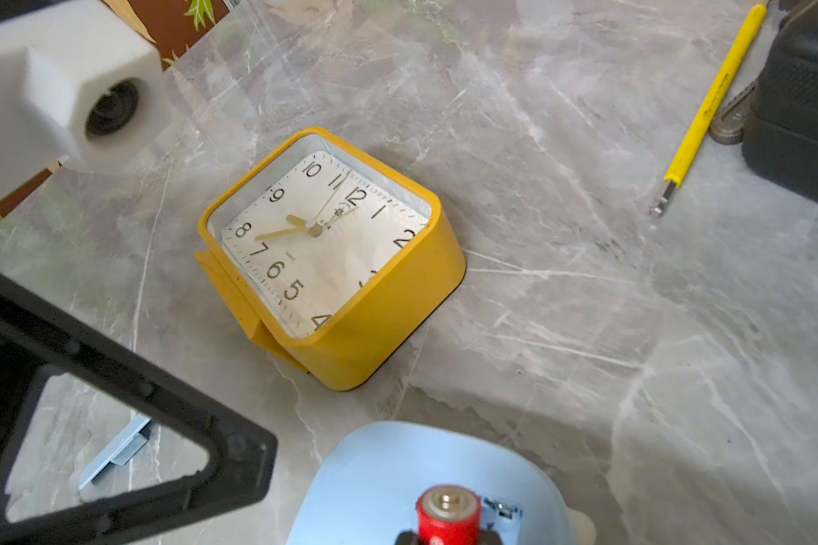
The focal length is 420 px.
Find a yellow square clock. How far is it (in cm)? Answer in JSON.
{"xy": [334, 259], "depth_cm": 22.0}
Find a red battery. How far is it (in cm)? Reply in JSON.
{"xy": [447, 508], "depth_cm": 8.8}
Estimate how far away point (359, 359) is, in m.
0.198
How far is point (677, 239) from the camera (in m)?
0.199
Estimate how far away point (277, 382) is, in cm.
22.7
